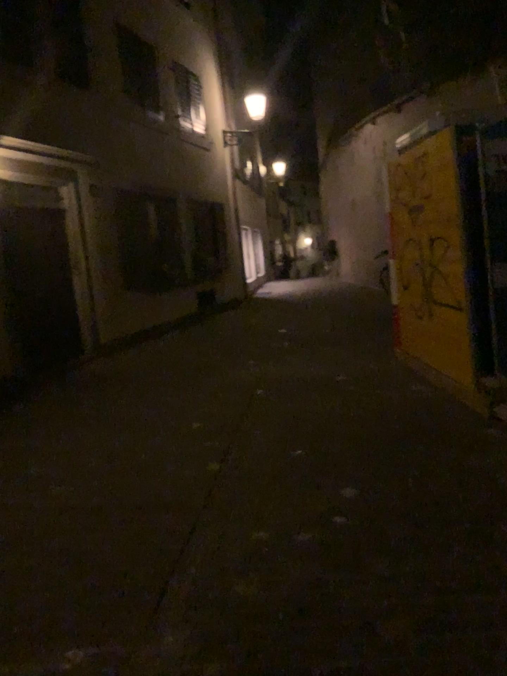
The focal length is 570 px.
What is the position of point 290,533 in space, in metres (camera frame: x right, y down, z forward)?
(0.20, 1.05, 2.95)

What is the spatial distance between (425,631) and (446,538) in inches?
26.2

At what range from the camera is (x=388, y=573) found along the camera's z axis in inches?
98.4

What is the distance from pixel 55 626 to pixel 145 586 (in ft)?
1.35

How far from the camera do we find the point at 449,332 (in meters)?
4.91

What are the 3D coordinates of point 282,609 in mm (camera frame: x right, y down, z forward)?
(125, 1150, 2342)

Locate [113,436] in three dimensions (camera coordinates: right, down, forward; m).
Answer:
(-1.18, 0.89, 4.82)

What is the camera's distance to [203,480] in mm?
3777

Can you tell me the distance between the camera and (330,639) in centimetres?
213

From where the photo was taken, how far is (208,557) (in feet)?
9.27

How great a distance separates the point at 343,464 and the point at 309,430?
2.66ft

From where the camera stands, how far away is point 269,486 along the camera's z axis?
3.58 metres

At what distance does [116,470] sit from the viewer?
406cm

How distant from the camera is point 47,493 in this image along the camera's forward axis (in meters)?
3.74

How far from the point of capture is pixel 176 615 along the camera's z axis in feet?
7.87

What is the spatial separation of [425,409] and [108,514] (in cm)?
264

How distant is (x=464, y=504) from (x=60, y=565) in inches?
83.1
